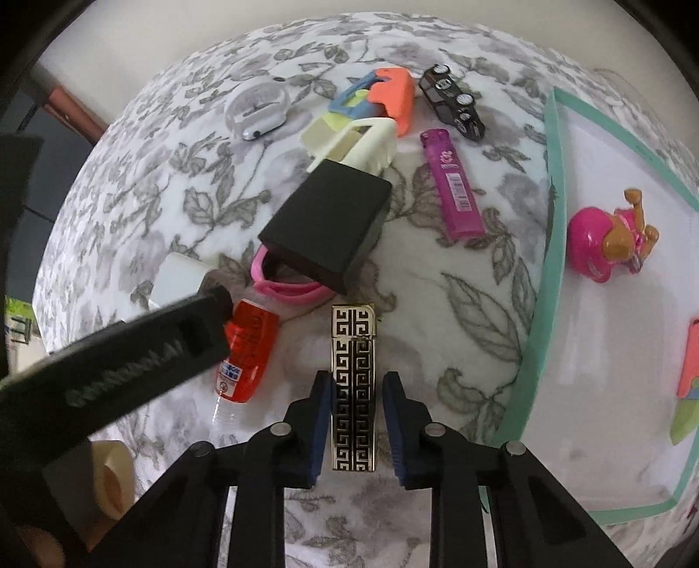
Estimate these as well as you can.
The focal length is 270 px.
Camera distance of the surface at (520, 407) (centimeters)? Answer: 9.9 centimeters.
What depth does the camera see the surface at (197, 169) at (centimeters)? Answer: The surface at (197, 169) sits about 18.7 centimeters away.
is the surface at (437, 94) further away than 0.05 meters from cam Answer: Yes
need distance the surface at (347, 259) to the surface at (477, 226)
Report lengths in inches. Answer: ~3.0 inches
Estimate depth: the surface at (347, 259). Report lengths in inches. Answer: Somewhere near 4.0 inches.
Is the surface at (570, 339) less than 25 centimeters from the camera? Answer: Yes
